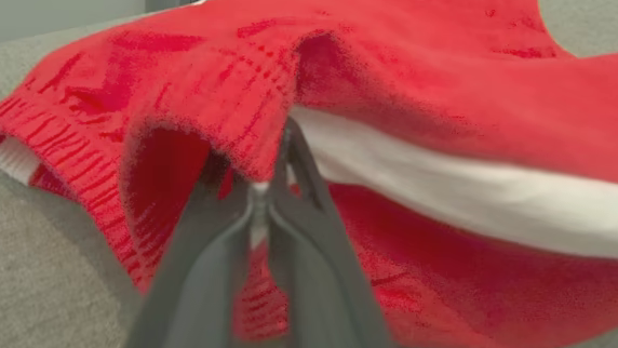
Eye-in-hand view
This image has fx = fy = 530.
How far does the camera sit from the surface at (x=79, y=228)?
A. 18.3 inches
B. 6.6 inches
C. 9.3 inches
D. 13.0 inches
B.
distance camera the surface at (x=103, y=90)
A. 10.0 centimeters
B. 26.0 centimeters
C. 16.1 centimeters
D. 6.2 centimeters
C.
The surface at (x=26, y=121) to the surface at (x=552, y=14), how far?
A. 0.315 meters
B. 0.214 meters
A.
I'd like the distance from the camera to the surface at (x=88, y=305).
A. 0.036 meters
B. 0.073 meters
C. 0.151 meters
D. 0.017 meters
C.
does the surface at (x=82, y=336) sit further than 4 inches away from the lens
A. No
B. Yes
B.
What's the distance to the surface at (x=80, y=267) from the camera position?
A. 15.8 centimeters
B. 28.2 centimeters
A.
